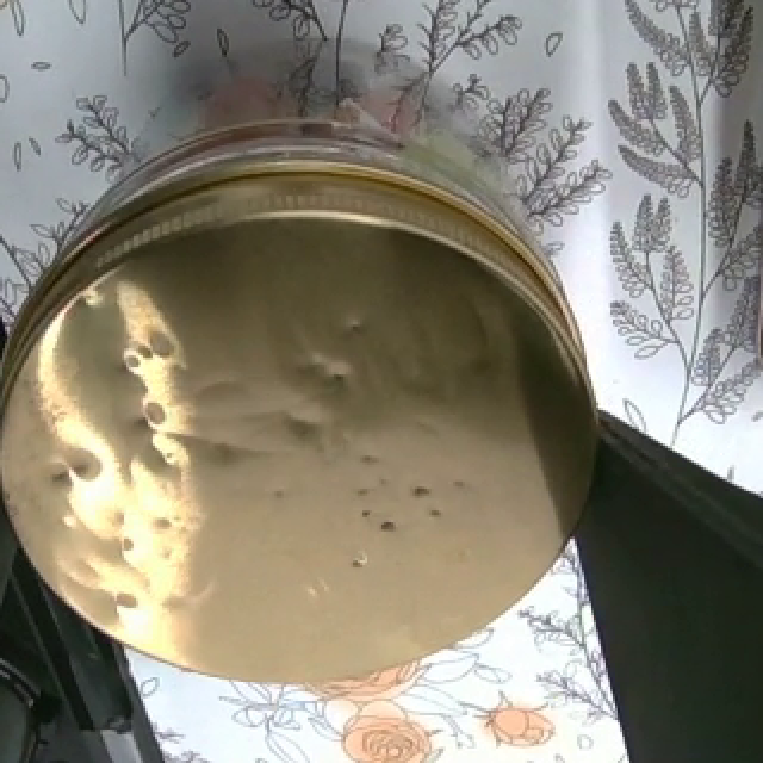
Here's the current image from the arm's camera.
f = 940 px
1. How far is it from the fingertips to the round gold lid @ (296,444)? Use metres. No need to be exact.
0.03 metres.
